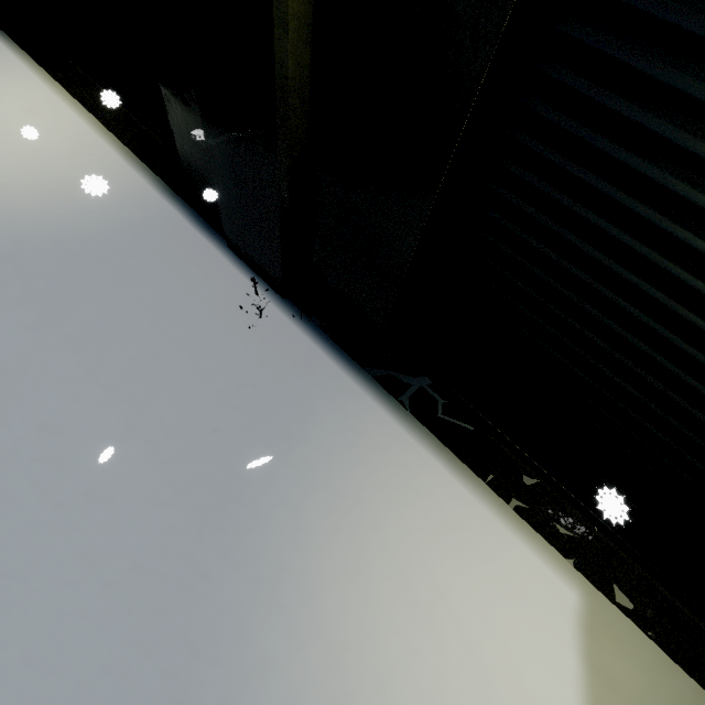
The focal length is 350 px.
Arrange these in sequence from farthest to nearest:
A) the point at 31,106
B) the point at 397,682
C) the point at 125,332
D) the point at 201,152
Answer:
1. the point at 31,106
2. the point at 201,152
3. the point at 125,332
4. the point at 397,682

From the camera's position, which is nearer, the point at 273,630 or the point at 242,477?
the point at 273,630

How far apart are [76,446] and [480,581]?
10.3ft

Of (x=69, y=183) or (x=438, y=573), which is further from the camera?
(x=69, y=183)

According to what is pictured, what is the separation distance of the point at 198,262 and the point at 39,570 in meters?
2.71

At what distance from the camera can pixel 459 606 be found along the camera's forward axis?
246 cm

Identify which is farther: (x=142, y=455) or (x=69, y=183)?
(x=69, y=183)

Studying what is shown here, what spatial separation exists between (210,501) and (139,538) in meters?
0.48

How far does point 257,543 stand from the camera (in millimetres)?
2469

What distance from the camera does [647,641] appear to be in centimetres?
253

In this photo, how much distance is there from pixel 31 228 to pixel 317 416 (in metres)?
3.44

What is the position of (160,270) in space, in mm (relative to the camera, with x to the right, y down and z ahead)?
(-1910, -815, 3502)

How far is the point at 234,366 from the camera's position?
311 centimetres

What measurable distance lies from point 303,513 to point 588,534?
2420 mm

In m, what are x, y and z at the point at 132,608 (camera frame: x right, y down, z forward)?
(-1.37, 1.59, 2.19)

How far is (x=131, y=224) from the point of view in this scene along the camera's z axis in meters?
3.74

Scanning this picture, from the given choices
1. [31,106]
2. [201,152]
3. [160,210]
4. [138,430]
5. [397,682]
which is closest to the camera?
[397,682]

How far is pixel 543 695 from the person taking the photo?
2.29 meters

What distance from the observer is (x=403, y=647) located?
7.56 feet

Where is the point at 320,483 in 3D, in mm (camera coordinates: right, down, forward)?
(-252, 1012, 2732)

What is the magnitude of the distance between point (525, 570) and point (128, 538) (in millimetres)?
2844

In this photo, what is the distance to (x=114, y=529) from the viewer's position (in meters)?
2.38

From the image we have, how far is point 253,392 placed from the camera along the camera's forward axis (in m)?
3.01
